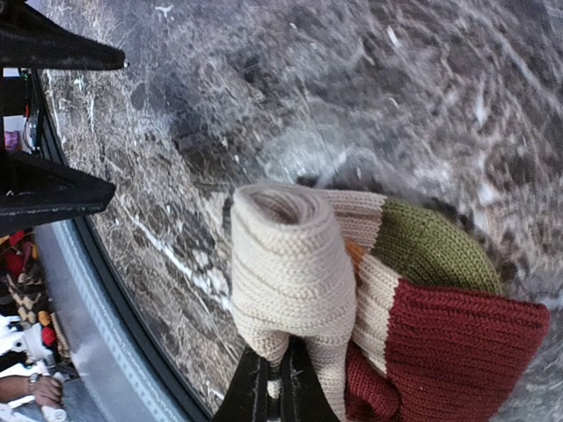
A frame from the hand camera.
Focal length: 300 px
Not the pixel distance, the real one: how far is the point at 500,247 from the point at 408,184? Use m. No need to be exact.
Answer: roughly 0.03m
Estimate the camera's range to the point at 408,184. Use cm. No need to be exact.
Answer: It's 8cm away.
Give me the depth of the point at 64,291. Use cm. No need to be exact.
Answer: Roughly 36cm from the viewpoint.
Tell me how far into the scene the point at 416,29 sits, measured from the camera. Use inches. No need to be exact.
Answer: Around 3in.
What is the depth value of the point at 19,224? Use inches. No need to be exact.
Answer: Roughly 3in from the viewpoint.
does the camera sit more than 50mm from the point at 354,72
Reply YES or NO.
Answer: YES
